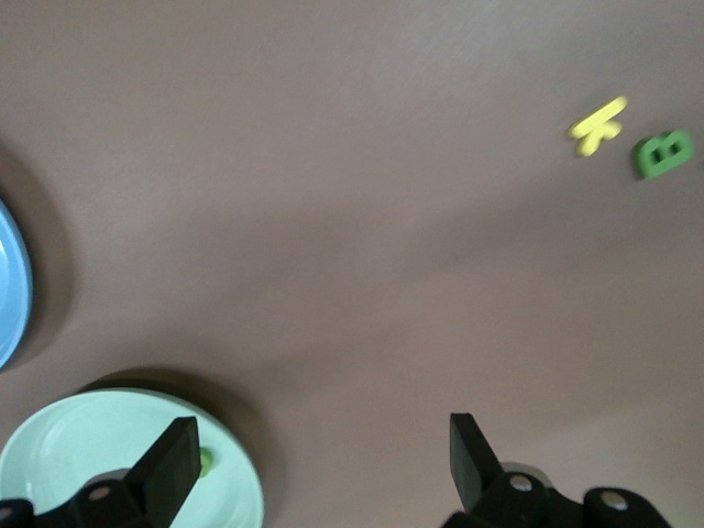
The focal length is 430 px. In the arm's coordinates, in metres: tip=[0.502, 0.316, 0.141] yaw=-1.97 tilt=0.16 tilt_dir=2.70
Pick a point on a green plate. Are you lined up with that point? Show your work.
Green plate: at (89, 435)
Spot straight below the gripper: (338, 292)
Offset right in the picture ≈ -0.196 m
Offset up in the picture ≈ -0.113 m
Picture right, in the arm's axes = (cos(yaw), sin(yaw)) = (cos(-1.97), sin(-1.97)) = (-0.389, -0.921)
Picture up, in the arm's axes = (-sin(yaw), cos(yaw)) = (0.921, -0.389)
Move = offset right × picture right + offset up × picture up = -0.196 × (-0.389, -0.921) + (-0.113) × (0.921, -0.389) = (-0.028, 0.224) m
Goal = tip + move = (0.502, 0.316) + (-0.028, 0.224) = (0.474, 0.540) m
Distance to move = √((-0.028)² + 0.224²) = 0.226 m
Lined up (within 0.02 m)? 0.226 ≥ 0.02, so no
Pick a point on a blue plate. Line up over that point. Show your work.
Blue plate: at (15, 272)
Spot straight below the gripper: (338, 292)
Offset right in the picture ≈ -0.220 m
Offset up in the picture ≈ 0.021 m
Picture right, in the arm's axes = (cos(yaw), sin(yaw)) = (cos(-1.97), sin(-1.97)) = (-0.389, -0.921)
Picture up, in the arm's axes = (-sin(yaw), cos(yaw)) = (0.921, -0.389)
Move = offset right × picture right + offset up × picture up = -0.220 × (-0.389, -0.921) + 0.021 × (0.921, -0.389) = (0.105, 0.194) m
Goal = tip + move = (0.502, 0.316) + (0.105, 0.194) = (0.607, 0.510) m
Distance to move = √(0.105² + 0.194²) = 0.221 m
Lined up to begin with (within 0.02 m)? 0.221 ≥ 0.02, so no
